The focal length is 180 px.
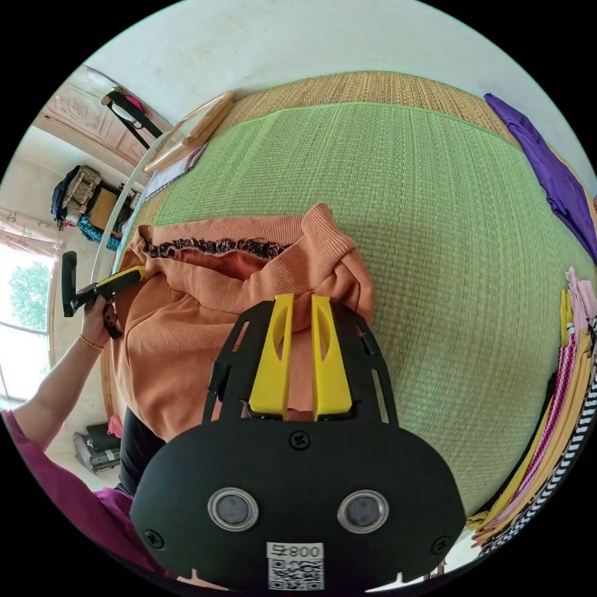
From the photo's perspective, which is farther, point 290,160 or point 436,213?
point 290,160

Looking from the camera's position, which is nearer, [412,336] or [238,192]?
[412,336]

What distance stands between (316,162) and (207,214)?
23.0 centimetres

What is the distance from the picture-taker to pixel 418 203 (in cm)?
17.6

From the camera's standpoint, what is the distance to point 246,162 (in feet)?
0.98

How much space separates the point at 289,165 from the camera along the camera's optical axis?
0.847ft

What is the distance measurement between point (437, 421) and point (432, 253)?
18.6 centimetres

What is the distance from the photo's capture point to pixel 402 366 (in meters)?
0.16

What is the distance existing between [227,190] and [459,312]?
16.39 inches

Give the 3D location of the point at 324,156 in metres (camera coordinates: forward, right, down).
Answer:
(0.234, 0.040, -0.226)

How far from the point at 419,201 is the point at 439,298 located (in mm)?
125

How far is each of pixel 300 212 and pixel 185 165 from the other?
1.485 feet

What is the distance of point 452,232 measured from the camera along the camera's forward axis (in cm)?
15.7

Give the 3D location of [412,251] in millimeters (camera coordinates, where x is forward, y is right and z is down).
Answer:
(173, 127, -53)

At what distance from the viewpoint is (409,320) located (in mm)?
163

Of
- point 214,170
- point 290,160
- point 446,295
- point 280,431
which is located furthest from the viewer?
point 214,170

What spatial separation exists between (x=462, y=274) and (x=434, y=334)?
76 mm

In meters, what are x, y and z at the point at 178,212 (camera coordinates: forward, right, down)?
(0.363, -0.302, -0.214)

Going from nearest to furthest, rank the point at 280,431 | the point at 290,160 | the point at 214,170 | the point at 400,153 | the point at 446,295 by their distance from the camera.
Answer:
the point at 280,431 < the point at 446,295 < the point at 400,153 < the point at 290,160 < the point at 214,170

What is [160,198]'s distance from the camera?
43.6 centimetres

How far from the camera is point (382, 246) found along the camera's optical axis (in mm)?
186

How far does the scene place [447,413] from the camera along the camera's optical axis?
0.415 ft

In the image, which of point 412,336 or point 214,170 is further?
point 214,170
